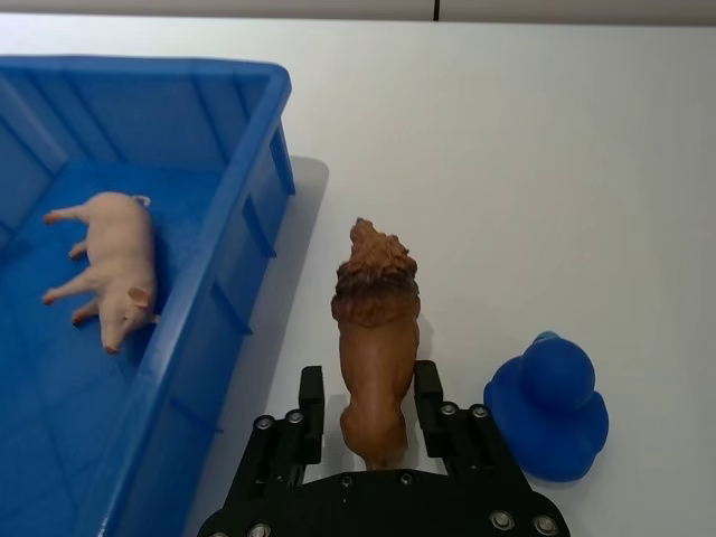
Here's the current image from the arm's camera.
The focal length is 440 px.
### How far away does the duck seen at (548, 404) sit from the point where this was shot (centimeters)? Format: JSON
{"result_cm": 16.0}

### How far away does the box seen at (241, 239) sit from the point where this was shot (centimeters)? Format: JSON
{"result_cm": 19.6}

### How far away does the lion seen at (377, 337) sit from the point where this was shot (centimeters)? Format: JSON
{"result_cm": 16.4}

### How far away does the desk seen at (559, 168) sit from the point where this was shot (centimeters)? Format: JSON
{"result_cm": 27.0}

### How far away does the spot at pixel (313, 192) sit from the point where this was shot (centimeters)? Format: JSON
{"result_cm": 27.1}

